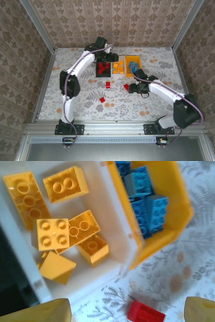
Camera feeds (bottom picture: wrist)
The scene depth at the white bin at pixel <106, 191> is 8.2in.
Aiming the end effector at the white bin at pixel <106, 191> requires, in the camera image, a move up.
To line the gripper up with the white bin at pixel <106, 191>, it needs to move 0.9in to the left.
